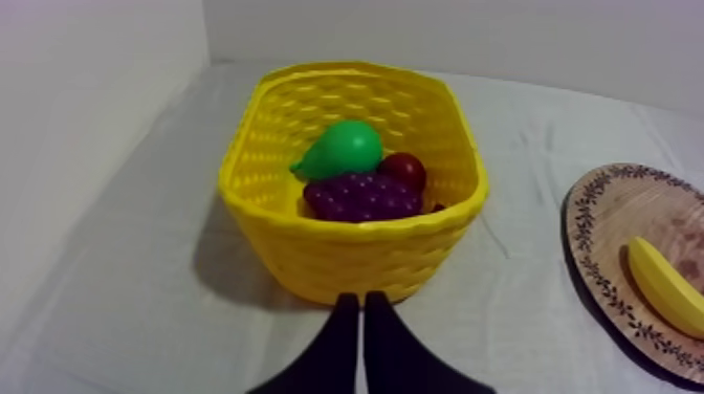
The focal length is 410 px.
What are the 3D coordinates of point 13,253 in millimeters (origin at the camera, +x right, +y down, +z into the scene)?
(-326, 50, 287)

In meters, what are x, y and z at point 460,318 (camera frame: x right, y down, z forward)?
(0.087, 0.093, 0.307)

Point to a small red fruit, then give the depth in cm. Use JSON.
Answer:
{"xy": [403, 168], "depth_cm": 38.4}

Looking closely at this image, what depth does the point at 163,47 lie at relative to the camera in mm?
533

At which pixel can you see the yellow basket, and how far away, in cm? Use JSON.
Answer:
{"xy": [314, 262], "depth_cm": 26.0}

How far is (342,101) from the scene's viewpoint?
426 millimetres

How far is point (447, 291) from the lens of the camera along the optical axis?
327 millimetres

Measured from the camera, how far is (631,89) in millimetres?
589

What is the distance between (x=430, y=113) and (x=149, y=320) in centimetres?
33.1

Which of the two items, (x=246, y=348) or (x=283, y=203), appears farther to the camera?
(x=283, y=203)

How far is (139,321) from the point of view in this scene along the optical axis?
307 mm

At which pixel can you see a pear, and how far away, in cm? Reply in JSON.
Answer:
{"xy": [341, 149], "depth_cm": 39.6}

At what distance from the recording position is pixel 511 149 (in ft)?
1.54

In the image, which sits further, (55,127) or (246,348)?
(55,127)

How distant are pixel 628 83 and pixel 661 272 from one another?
18.22 inches

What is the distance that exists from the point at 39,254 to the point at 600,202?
0.60 metres

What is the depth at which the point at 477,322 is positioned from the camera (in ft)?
0.99

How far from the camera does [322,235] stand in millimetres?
236

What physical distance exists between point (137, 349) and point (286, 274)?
5.84 inches

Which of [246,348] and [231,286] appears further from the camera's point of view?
[231,286]
